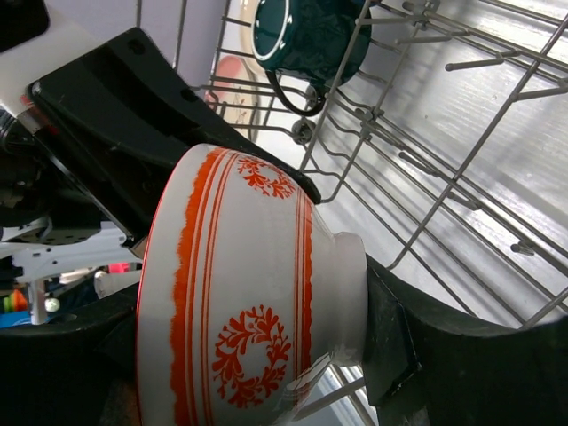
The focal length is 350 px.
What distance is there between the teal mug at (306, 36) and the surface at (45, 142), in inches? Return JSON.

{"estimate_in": 8.7}

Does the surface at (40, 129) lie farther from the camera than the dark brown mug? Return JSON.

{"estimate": null}

